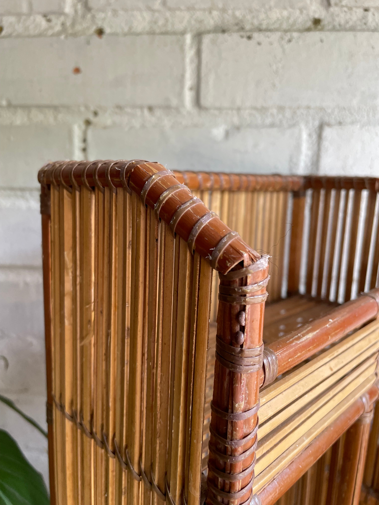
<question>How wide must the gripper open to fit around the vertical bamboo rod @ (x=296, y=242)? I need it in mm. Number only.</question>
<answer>11</answer>
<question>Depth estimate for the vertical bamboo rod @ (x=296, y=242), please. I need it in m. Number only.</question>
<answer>0.57</answer>
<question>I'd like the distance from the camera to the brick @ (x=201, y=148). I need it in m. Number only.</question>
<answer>0.58</answer>
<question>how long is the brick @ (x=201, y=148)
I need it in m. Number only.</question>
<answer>0.21</answer>
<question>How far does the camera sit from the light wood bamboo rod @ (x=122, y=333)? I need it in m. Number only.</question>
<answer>0.31</answer>
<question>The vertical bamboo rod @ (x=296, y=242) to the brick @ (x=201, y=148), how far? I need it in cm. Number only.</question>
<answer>13</answer>
